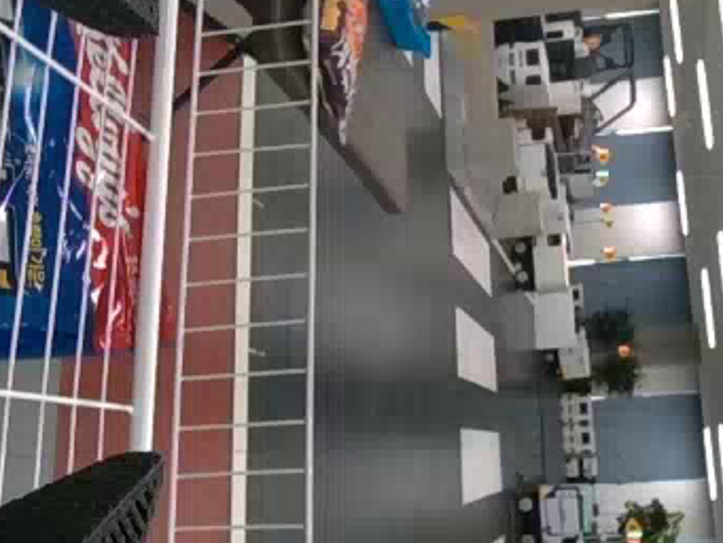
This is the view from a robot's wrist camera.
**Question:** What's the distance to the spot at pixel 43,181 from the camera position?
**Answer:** The z-distance from the camera to the spot at pixel 43,181 is 18.3 in.

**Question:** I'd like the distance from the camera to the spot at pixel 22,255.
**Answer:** The range from the camera to the spot at pixel 22,255 is 18.1 in.

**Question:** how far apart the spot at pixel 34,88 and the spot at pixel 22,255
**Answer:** Measured in 3D, the distance from the spot at pixel 34,88 to the spot at pixel 22,255 is 3.4 in.

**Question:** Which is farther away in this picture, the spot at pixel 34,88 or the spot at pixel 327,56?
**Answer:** Looking at the spot at pixel 34,88 and the spot at pixel 327,56, the one further back is the spot at pixel 327,56.

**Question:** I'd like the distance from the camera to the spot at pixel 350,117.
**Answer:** From the viewpoint of this photo, the spot at pixel 350,117 is 58.3 in away.

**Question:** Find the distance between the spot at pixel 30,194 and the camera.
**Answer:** The range from the camera to the spot at pixel 30,194 is 18.0 in.

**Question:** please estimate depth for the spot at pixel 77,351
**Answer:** The distance from the camera to the spot at pixel 77,351 is 18.9 in.

